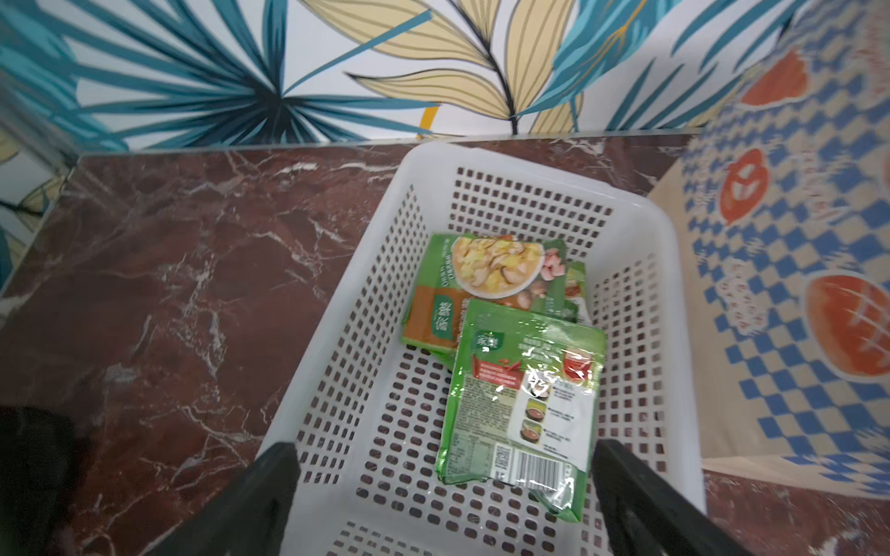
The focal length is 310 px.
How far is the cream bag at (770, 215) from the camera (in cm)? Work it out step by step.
Physical span ≈ 28.9 cm
Endpoints: (770, 56), (770, 467)
Apparent span = 467 - 56 = 411 px
Depth = focal length * physical span / apparent span = 310 * 28.9 / 411 = 21.8 cm
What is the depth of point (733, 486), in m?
0.290
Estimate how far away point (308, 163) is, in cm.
44.0
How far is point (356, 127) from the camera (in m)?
0.477
